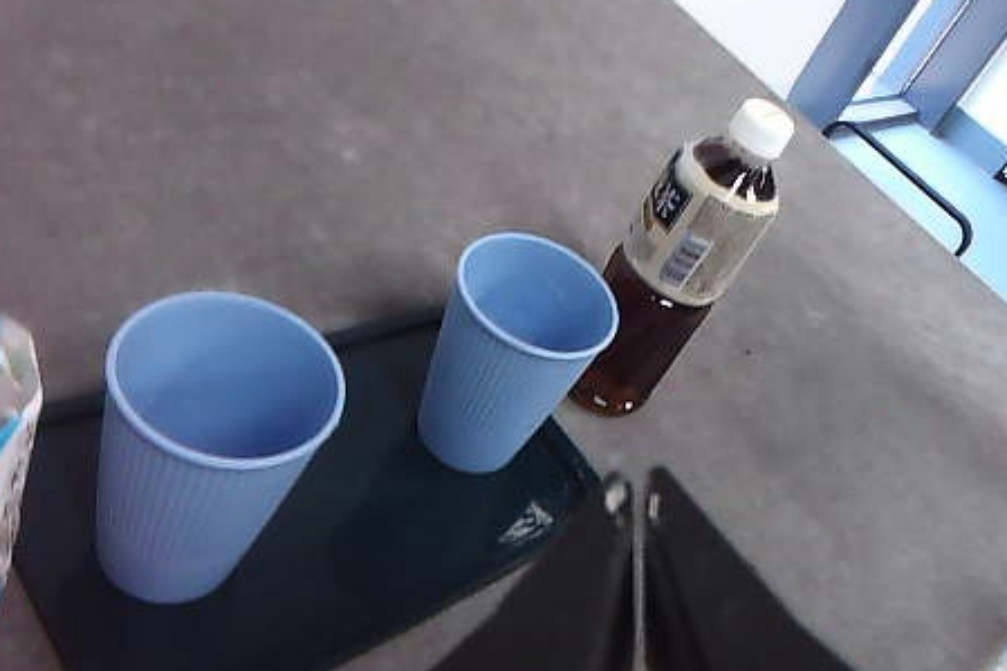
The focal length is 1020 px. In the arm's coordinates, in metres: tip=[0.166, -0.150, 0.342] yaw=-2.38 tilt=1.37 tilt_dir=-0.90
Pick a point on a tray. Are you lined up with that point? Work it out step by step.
Tray: at (241, 658)
Spot straight below the gripper: below the image
Offset right in the image ≈ -0.043 m
Offset up in the image ≈ 0.171 m
Image right, in the arm's axes = (cos(yaw), sin(yaw)) = (cos(-2.38), sin(-2.38)) = (-0.724, -0.690)
Image up, in the arm's axes = (-sin(yaw), cos(yaw)) = (0.690, -0.724)
Move = offset right * image right + offset up * image up = -0.043 * (-0.724, -0.690) + 0.171 * (0.690, -0.724) = (0.149, -0.094) m
Goal = tip + move = (0.166, -0.150) + (0.149, -0.094) = (0.315, -0.244) m
Distance to move = sqrt(0.149^2 + (-0.094)^2) = 0.176 m
Lined up (within 0.02 m)? 0.176 >= 0.02, so no
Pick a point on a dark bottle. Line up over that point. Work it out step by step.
Dark bottle: at (685, 256)
Spot straight below the gripper: below the image
Offset right in the image ≈ 0.103 m
Offset up in the image ≈ 0.365 m
Image right, in the arm's axes = (cos(yaw), sin(yaw)) = (cos(-2.38), sin(-2.38)) = (-0.724, -0.690)
Image up, in the arm's axes = (-sin(yaw), cos(yaw)) = (0.690, -0.724)
Move = offset right * image right + offset up * image up = 0.103 * (-0.724, -0.690) + 0.365 * (0.690, -0.724) = (0.177, -0.335) m
Goal = tip + move = (0.166, -0.150) + (0.177, -0.335) = (0.343, -0.485) m
Distance to move = sqrt(0.177^2 + (-0.335)^2) = 0.379 m
Lined up already (within 0.02 m)? 0.379 >= 0.02, so no
